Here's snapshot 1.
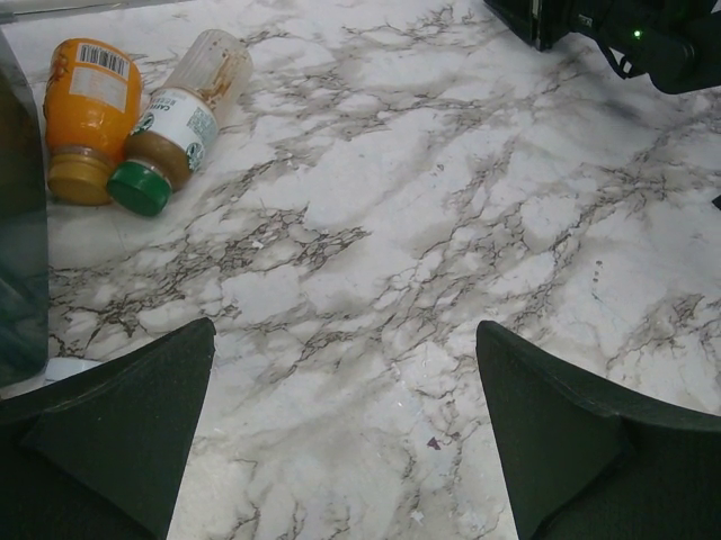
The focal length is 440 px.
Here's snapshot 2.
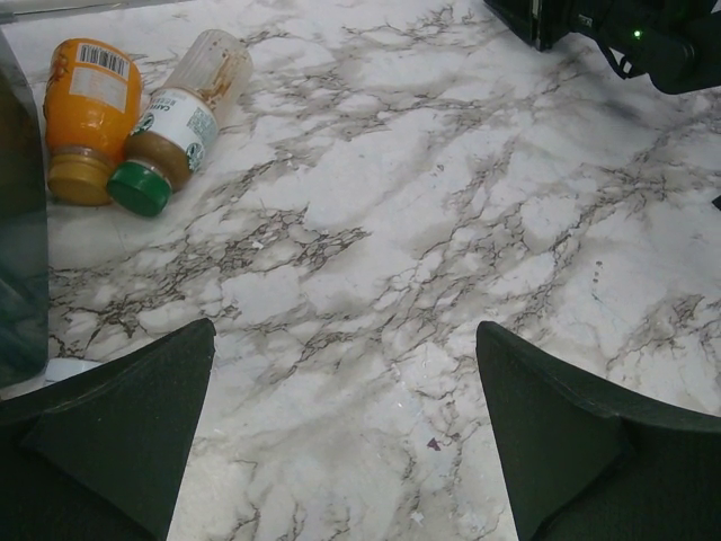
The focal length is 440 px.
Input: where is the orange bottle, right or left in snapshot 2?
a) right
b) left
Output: b)
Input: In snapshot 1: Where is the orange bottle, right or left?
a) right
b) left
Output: b)
